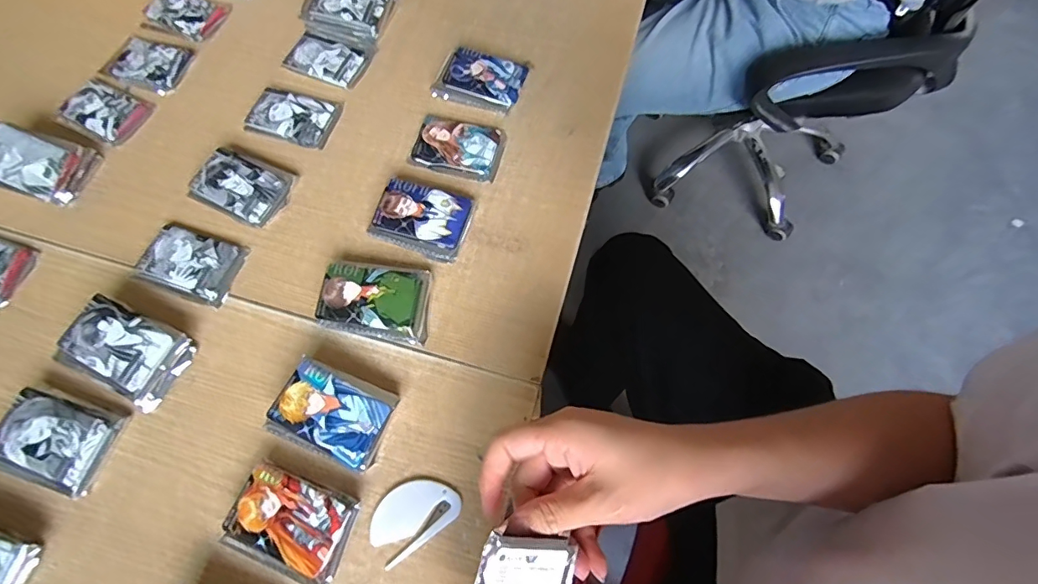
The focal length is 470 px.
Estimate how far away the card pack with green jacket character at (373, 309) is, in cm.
43.5
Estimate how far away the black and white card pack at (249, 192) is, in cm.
48.3
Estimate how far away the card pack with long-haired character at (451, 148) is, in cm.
50.2
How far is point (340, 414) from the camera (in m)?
0.379
